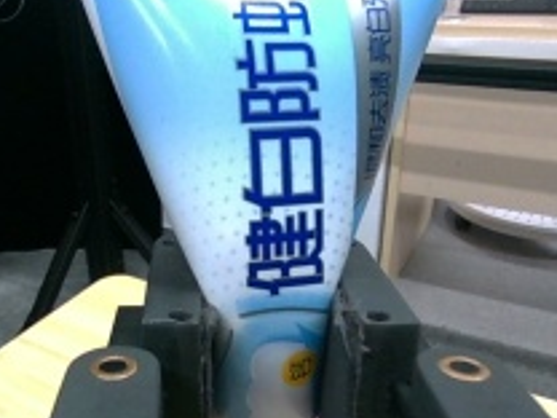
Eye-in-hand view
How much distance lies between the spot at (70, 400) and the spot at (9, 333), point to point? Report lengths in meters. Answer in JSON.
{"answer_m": 1.59}
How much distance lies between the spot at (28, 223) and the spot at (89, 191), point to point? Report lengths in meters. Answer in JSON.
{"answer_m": 0.21}
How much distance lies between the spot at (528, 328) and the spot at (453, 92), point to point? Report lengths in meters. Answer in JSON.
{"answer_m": 0.65}
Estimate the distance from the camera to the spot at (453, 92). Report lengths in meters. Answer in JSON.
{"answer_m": 1.43}
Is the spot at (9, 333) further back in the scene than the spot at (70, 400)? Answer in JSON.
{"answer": true}
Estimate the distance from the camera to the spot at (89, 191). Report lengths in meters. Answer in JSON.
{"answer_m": 1.53}
